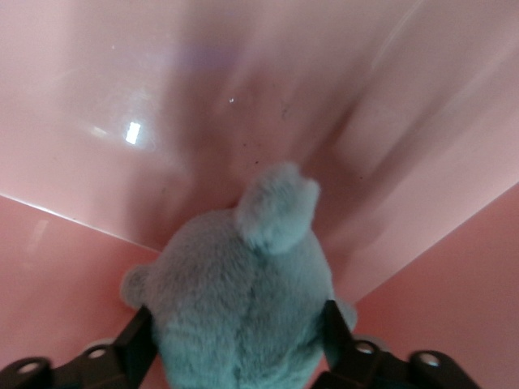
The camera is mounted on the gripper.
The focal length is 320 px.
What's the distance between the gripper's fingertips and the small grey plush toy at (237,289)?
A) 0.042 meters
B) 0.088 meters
A)

